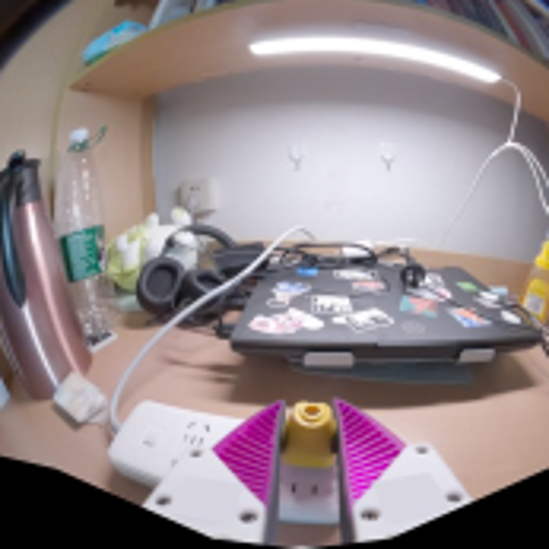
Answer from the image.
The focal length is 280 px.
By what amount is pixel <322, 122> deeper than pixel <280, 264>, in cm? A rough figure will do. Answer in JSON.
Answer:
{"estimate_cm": 14}
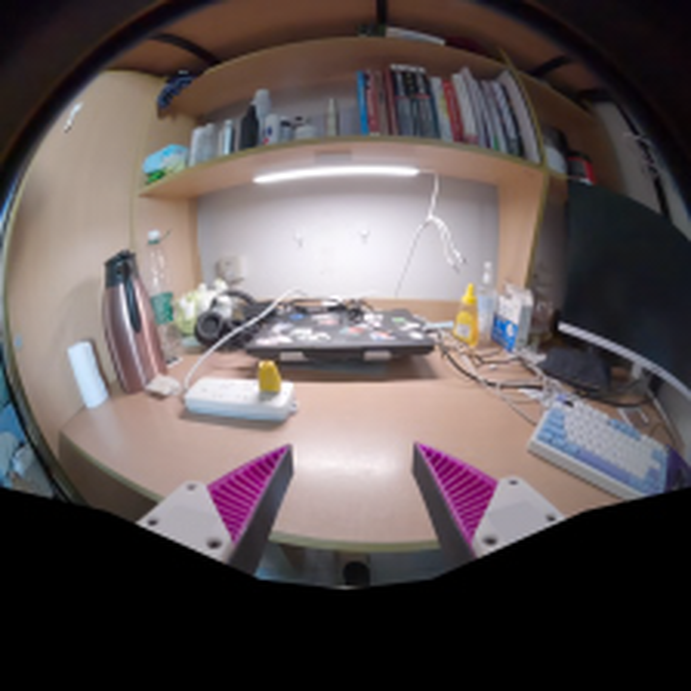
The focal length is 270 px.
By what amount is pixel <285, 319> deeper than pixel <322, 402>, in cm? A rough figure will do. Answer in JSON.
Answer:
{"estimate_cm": 22}
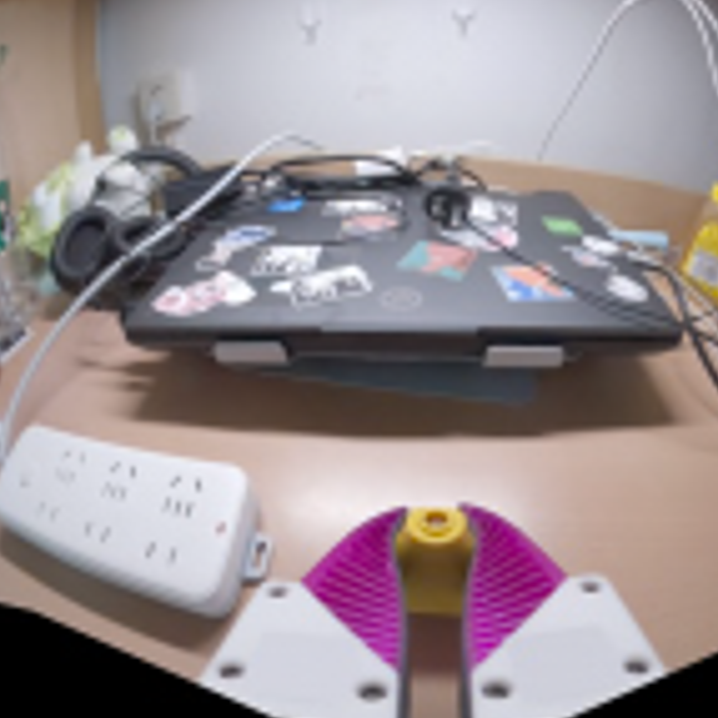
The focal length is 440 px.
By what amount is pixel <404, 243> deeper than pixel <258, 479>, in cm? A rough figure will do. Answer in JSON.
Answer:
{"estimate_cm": 8}
